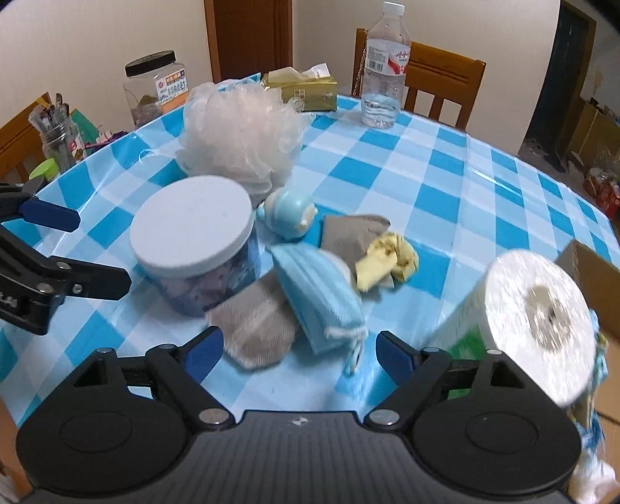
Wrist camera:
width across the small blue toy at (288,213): 4.8 cm
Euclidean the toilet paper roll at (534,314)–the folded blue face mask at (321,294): 13.3 cm
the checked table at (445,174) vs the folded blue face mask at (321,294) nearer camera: the folded blue face mask
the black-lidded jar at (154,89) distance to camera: 37.2 cm
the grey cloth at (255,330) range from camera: 20.1 cm
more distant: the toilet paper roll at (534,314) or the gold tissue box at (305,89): the gold tissue box
